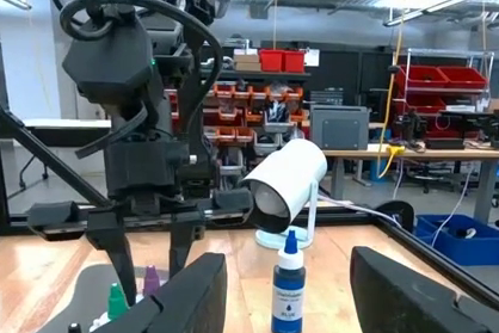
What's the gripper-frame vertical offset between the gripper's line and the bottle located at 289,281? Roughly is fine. down 0.16m
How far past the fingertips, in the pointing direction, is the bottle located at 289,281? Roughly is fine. around 0.24m
